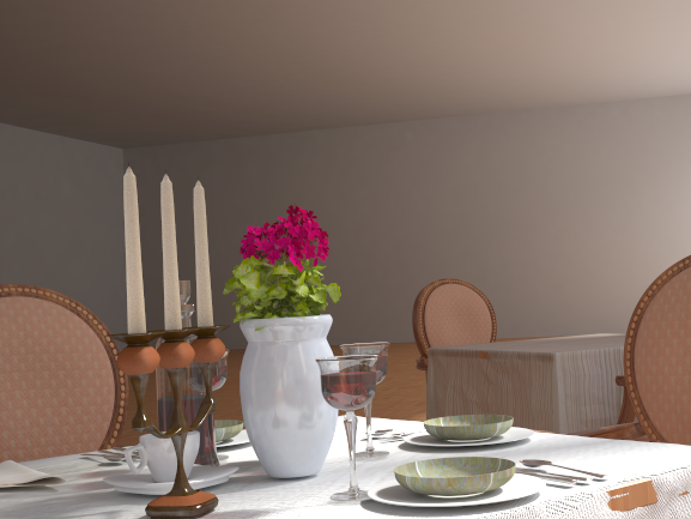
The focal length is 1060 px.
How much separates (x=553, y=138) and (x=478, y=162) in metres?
1.41

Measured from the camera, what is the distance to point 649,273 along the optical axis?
17.8 metres

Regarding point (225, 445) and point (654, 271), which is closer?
point (225, 445)

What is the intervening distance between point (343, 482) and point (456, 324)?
3.29 metres

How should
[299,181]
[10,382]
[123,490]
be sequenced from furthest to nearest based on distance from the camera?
1. [299,181]
2. [10,382]
3. [123,490]

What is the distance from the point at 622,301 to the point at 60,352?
16.8m

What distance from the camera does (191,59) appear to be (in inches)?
543

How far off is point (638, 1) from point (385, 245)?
336 inches

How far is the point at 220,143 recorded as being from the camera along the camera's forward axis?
20576 millimetres

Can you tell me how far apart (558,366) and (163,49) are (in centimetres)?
1093

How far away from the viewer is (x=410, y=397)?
8.95 metres

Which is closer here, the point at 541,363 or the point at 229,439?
the point at 229,439

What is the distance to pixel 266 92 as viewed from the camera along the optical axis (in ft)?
53.1

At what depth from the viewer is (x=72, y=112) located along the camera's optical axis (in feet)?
56.3

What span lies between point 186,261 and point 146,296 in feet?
3.56

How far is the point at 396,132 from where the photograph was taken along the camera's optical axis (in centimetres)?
1936

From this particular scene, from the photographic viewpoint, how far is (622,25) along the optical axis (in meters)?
12.8

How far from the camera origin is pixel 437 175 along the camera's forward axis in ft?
62.6

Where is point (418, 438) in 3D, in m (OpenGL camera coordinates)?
(0.10, -0.23, -1.38)

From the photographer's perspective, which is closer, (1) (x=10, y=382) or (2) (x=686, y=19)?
(1) (x=10, y=382)

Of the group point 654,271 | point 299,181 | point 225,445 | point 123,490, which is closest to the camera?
point 123,490

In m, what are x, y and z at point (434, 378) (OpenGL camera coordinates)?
(0.32, -0.42, -3.76)

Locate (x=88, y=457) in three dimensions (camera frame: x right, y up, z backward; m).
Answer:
(-0.34, -0.27, -1.46)
